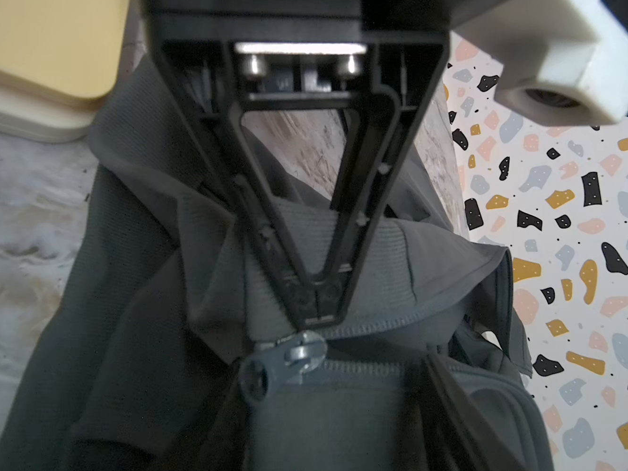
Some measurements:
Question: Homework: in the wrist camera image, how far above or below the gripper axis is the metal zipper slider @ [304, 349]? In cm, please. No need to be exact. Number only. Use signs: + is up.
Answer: 1

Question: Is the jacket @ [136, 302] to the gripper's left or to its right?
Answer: left

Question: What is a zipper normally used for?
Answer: Fastening and unfastening fabric openings

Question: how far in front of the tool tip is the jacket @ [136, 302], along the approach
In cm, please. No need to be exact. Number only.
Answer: 4

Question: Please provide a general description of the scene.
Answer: A grey fabric item with a zipper lies on a pale, marbled surface beneath a black gripper. To the right is a white area with a pattern of multicoloured irregular patches. Part of a pale yellow object is visible in the upper left corner.

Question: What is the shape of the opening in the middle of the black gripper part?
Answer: Roughly triangular, tapering downward

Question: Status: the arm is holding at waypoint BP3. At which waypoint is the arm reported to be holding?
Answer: The arm is reported to be holding at waypoint BP3.

